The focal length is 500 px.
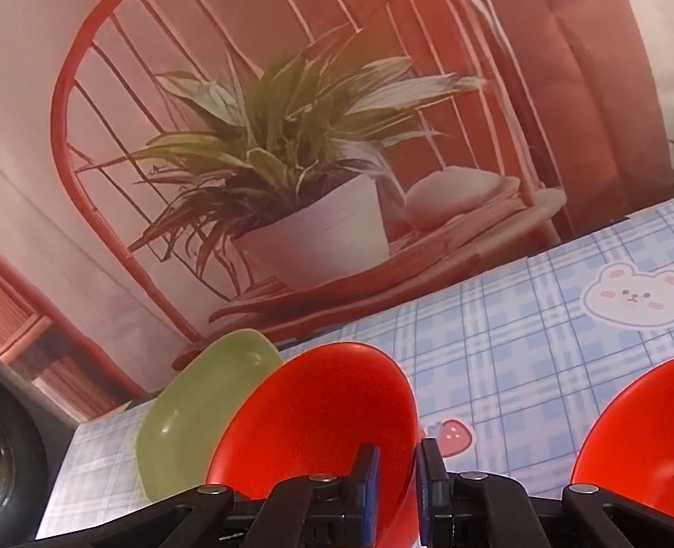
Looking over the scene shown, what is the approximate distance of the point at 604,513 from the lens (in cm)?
6.8

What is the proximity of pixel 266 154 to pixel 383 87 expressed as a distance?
0.364ft

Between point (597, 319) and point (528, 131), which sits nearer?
point (597, 319)

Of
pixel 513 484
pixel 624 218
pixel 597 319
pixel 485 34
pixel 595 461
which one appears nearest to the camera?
pixel 513 484

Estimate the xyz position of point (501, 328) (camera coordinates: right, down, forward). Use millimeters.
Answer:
(102, 33, 304)

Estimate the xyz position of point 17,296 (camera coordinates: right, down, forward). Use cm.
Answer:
(-39.2, 1.5, 53.2)

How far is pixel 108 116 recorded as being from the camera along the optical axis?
396 millimetres

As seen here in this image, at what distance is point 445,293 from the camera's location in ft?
1.22

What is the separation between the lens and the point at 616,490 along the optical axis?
0.16m

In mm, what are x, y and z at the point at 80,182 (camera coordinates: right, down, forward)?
(-246, -93, 439)

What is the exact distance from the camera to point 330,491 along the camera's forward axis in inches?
3.73

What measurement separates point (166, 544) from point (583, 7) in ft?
1.36

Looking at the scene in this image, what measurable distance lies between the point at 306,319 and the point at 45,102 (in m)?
0.34

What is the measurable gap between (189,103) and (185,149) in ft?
0.14

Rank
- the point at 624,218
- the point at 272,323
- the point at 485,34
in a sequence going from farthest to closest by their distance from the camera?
the point at 272,323
the point at 624,218
the point at 485,34

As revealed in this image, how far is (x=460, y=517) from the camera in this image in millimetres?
87

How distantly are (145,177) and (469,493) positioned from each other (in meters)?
0.42

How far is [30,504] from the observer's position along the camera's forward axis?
3.522 feet

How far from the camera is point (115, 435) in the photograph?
0.49 metres

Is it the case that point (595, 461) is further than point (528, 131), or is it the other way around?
point (528, 131)

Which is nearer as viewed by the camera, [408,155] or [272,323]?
[408,155]

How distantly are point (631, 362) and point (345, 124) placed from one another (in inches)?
10.96

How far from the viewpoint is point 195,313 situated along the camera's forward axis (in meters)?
0.54
